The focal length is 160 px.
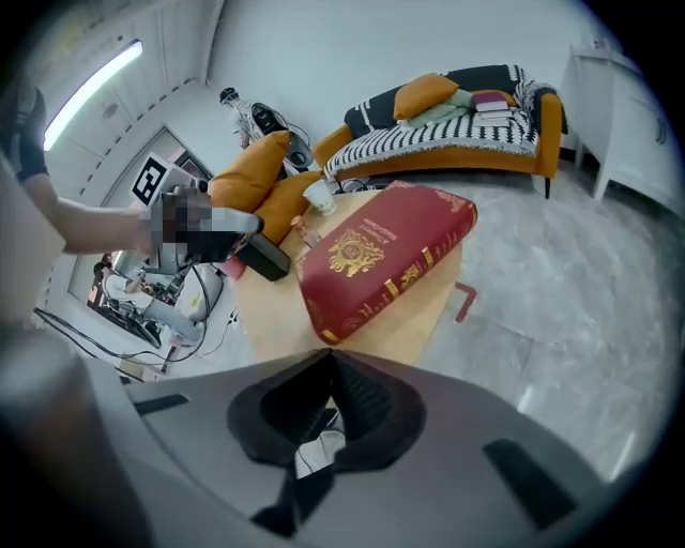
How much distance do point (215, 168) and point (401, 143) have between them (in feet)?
9.644

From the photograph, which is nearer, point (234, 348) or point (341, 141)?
point (234, 348)

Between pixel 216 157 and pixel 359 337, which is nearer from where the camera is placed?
pixel 359 337

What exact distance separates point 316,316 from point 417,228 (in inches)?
7.05

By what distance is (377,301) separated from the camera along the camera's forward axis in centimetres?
18.7

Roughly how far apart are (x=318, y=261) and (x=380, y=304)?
132mm

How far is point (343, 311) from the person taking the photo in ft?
0.629

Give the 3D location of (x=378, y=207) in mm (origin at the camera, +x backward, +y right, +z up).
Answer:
(-269, 78, 118)

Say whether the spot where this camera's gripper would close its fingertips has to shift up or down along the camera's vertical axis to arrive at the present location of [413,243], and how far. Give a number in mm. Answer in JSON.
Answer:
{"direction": "up", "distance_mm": 91}

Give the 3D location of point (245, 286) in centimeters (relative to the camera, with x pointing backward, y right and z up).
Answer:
(-52.8, -31.2, -4.5)

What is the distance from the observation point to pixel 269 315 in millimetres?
357

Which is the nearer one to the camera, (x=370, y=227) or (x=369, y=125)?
(x=370, y=227)

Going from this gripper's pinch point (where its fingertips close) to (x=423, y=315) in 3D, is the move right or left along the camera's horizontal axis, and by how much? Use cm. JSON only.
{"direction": "right", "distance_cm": 11.8}

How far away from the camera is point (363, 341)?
206mm

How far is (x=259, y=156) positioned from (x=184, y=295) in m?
2.453

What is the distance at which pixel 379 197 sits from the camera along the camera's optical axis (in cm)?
28.3

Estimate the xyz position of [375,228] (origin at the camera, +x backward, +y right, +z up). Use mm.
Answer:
(-243, 64, 71)

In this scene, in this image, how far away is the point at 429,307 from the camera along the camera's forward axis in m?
0.184

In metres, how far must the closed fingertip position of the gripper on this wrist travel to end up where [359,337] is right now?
0.119

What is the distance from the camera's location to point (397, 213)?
23.3 centimetres

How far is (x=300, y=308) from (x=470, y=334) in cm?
58.2

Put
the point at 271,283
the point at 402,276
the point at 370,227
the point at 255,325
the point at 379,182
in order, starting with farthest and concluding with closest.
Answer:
1. the point at 379,182
2. the point at 271,283
3. the point at 255,325
4. the point at 370,227
5. the point at 402,276

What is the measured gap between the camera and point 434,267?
0.208m

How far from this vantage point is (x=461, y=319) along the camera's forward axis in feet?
1.616

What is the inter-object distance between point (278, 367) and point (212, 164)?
3.385 m

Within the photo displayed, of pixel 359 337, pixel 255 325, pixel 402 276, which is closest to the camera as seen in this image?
pixel 402 276

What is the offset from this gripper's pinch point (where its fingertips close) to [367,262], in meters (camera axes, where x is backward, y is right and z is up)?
(-0.107, 0.052, 0.068)
